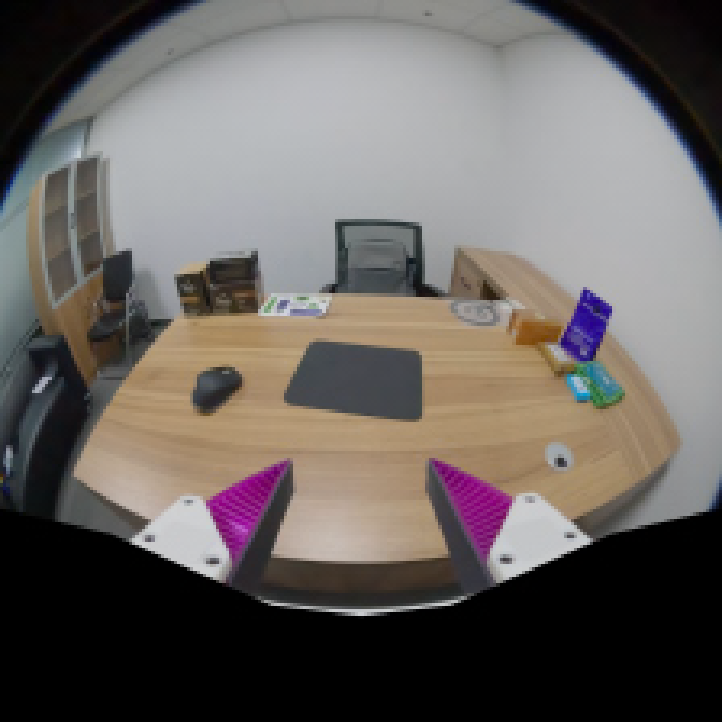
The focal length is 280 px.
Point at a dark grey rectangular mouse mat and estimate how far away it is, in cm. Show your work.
Position in the image: (356, 378)
Endpoints: (293, 372), (422, 386)
Apparent size = sqrt((422 - 293)**2 + (386 - 372)**2) = 130 px
Actual size ~ 25.8 cm
Depth = focal length * actual size / apparent size = 280 * 25.8 / 130 = 55.6 cm
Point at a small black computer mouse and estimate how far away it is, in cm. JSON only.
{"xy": [217, 388], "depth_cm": 46.9}
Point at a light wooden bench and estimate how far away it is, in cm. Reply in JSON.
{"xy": [195, 459], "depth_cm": 38.2}
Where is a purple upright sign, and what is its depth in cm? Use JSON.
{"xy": [585, 323], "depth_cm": 60.8}
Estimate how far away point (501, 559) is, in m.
0.062
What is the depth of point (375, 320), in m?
0.748
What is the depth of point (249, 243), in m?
1.767
